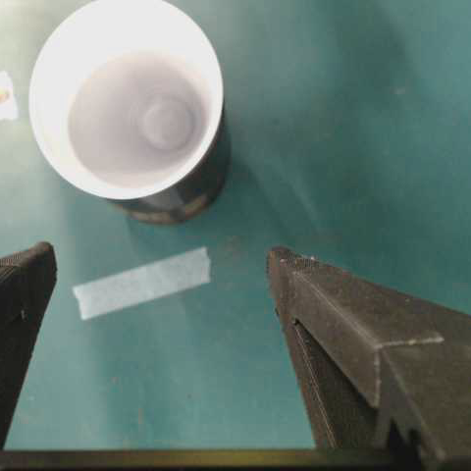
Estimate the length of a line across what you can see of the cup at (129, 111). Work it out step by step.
True span: about 8.0 cm
Opposite edges: (29, 111), (223, 111)
Span in the image = 223 - 29 = 194 px
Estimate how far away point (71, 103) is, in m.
0.28
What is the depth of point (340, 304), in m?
0.10
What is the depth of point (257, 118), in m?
0.34
